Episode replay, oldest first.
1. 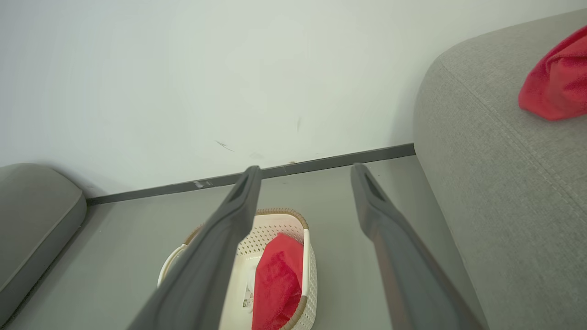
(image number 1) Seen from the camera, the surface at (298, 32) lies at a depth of 18 inches.
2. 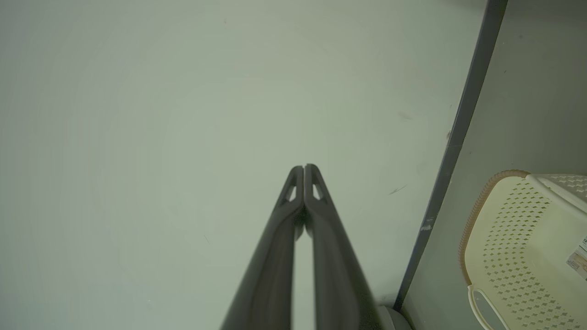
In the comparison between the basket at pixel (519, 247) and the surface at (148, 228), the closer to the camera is the basket at pixel (519, 247).
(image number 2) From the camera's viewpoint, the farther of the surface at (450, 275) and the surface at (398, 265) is the surface at (398, 265).
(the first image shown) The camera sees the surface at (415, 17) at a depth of 16 inches.
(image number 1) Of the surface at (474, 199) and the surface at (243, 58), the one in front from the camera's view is the surface at (474, 199).
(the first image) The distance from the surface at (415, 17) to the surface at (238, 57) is 14 inches.
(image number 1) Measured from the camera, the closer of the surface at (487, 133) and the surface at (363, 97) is the surface at (487, 133).
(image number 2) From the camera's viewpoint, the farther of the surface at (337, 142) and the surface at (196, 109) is the surface at (337, 142).
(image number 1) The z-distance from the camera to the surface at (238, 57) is 20 inches.
